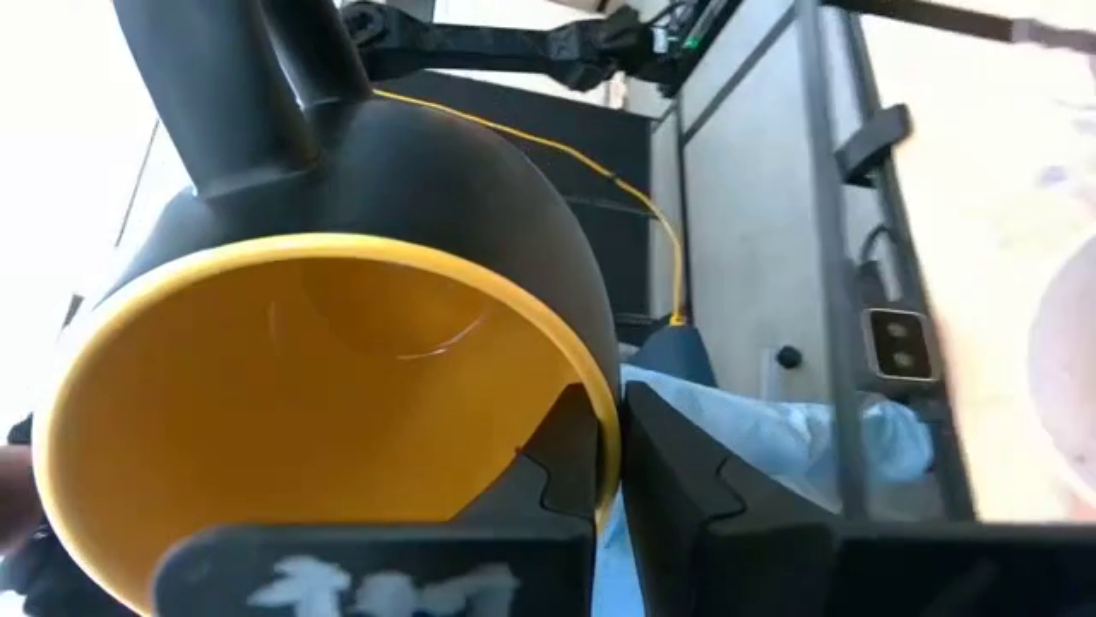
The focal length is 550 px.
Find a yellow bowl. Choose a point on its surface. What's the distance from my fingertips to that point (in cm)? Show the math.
Where the fingertips would meet: at (603, 406), depth ~ 10.9 cm
Yellow bowl: at (326, 412), depth ~ 14.7 cm
Forward = object depth - fingertip depth = 14.7 - 10.9 = 3.8 cm
Right of the fingertips ~ -7.0 cm
Down from the fingertips ~ 0.8 cm
Straight-line distance = sqrt(forward**2 + right**2 + down**2) = sqrt(3.8**2 + (-7.0)**2 + 0.8**2) = 8.0 cm
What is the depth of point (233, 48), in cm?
8.0
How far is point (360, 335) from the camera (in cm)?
15.6
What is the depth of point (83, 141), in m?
2.196
